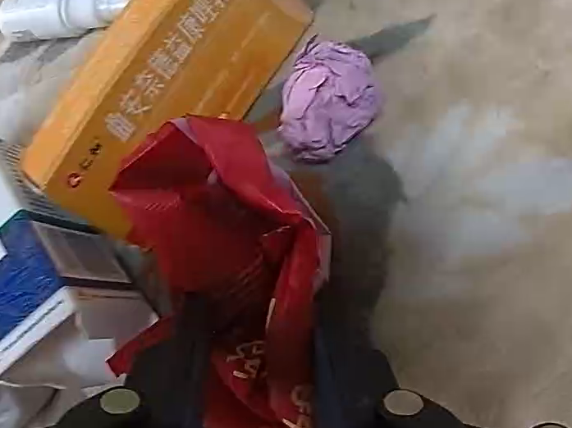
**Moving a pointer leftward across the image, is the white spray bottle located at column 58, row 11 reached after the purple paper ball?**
Yes.

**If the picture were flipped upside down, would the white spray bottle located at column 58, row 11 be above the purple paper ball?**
No.

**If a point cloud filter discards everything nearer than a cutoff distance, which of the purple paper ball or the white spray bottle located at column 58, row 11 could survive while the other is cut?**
The white spray bottle.

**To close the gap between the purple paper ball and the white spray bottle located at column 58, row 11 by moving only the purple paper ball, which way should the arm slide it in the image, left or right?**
Left.

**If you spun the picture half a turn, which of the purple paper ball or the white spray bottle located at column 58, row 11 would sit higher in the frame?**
The purple paper ball.

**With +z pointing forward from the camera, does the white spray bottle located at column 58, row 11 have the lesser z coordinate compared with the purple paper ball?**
No.

